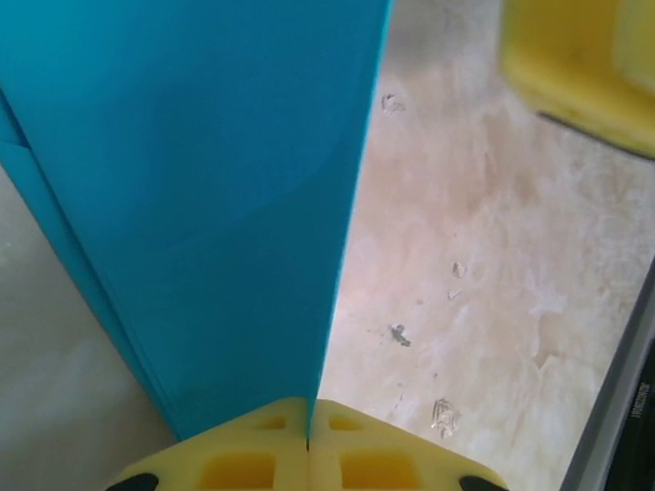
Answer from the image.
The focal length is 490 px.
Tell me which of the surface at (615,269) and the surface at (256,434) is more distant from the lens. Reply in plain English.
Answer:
The surface at (615,269) is farther.
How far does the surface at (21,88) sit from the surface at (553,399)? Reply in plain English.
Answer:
approx 27 cm
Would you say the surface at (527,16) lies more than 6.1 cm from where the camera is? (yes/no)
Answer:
yes
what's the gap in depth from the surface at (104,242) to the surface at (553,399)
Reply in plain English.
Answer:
17 cm more distance.
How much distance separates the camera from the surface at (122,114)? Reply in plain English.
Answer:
Its depth is about 9 cm.
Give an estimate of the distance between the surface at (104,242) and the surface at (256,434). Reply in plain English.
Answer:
Straight line: 5 cm.
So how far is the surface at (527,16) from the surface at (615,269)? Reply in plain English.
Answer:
It's about 35 cm.
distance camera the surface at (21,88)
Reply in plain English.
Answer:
I'd say 8 cm.
